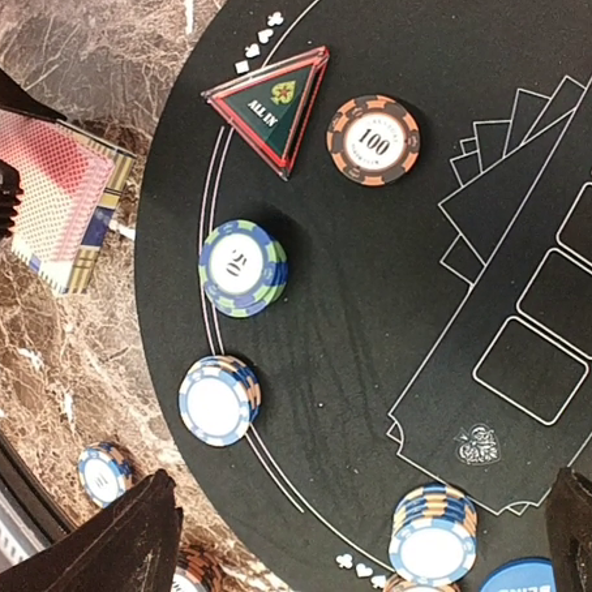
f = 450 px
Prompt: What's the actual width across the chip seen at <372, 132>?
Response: Just about 41mm.

